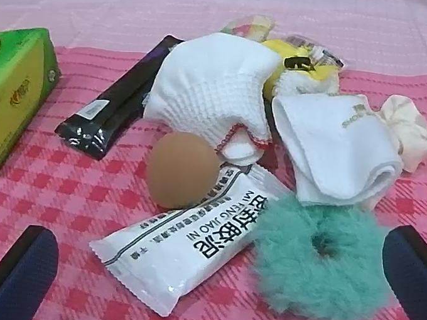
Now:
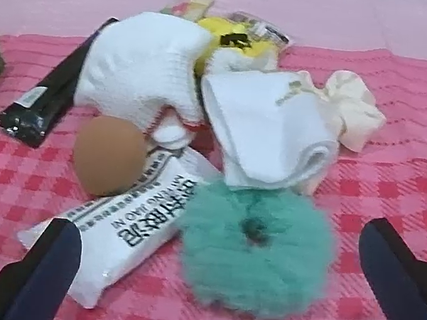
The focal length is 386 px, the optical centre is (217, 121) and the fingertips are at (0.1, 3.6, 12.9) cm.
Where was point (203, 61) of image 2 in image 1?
[271, 83]
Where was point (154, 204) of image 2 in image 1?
[227, 218]
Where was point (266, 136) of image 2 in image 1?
[335, 156]
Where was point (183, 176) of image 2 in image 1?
[254, 191]
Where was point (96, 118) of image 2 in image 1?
[168, 134]
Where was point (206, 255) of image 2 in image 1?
[281, 266]
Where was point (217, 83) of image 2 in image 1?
[288, 104]
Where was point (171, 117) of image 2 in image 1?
[240, 135]
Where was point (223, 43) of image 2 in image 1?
[288, 66]
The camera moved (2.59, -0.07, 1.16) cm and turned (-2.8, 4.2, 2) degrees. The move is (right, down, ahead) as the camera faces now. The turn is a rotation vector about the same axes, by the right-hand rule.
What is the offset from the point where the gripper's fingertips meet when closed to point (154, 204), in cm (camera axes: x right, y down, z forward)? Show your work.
Same point in image 1: (227, 218)
Lens distortion: small
Corrected for the turn = (227, 218) rotated by (2.8, -4.2, -2) degrees = (202, 198)
Parallax in x = 202 - 154 = 48 px
Pixels from centre = 202 - 217 = -15 px
Depth = (focal length × move right - pixels from centre × move ahead) / parallax = (386 × 2.59 - (-15) × 1.16) / 48 = (999.74 - (-17.4)) / 48 = 1017.14 / 48 = 21.2 cm
Right of the camera ≈ -3.6 cm
Down from the camera ≈ 4.7 cm
From the fingertips = (right, down, depth) - fingertips = (-3.6, 4.7, 21.2) - (0.1, 3.6, 12.9) = (-3.7, 1.1, 8.3) cm
Between the fingers? no
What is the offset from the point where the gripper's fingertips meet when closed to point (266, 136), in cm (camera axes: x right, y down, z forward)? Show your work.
Same point in image 1: (335, 156)
Lens distortion: too large to triangulate
Depth by eye ≈ 20.0 cm
Right of the camera = (x - centre x) × depth / focal length = (266 - 217) × 20.0 / 386 = 2.5 cm
Down from the camera = (y - centre y) × depth / focal length = (136 - 121) × 20.0 / 386 = 0.8 cm
From the fingertips = (right, down, depth) - fingertips = (2.5, 0.8, 20.0) - (0.1, 3.6, 12.9) = (2.4, -2.8, 7.1) cm
Between the fingers? no
